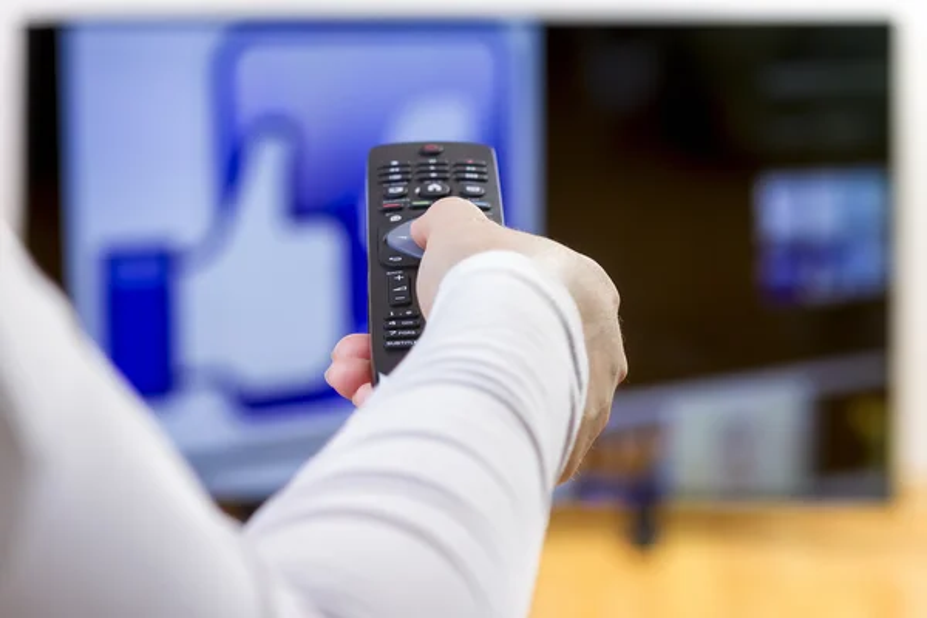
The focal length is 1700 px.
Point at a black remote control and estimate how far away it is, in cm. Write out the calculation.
Location: (391, 229)
Endpoints: (373, 377), (444, 142)
Apparent size = √((444 - 373)² + (377 - 142)²) = 245 px
Real size ≈ 9.5 cm
Distance from the camera = focal length × real size / apparent size = 1700 × 9.5 / 245 = 65.9 cm
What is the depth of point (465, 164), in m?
0.67
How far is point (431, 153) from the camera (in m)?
0.68
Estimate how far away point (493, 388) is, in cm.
50.1
